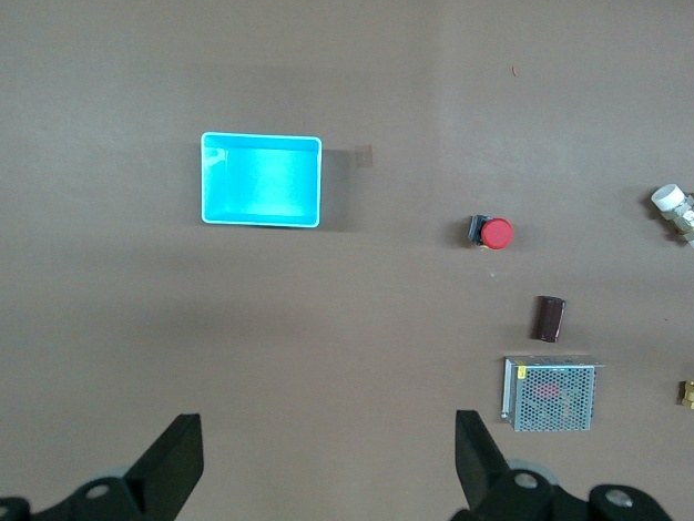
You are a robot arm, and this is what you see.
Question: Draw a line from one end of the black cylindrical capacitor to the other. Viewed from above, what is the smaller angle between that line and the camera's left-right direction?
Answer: 82°

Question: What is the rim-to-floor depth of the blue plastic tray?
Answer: 7 cm

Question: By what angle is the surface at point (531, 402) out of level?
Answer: 2°

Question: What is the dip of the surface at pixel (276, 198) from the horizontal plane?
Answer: 0°

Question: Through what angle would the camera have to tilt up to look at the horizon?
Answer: 81°

